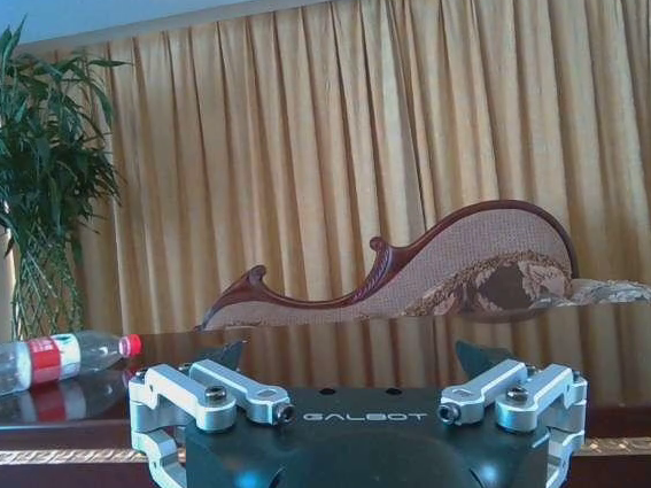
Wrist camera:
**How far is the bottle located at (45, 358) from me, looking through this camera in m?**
0.56 m

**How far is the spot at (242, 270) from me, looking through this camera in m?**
2.69 m

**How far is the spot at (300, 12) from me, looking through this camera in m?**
2.62 m

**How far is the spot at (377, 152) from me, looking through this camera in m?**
2.53 m

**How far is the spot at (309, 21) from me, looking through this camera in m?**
2.61 m

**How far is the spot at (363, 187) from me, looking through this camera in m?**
2.53 m

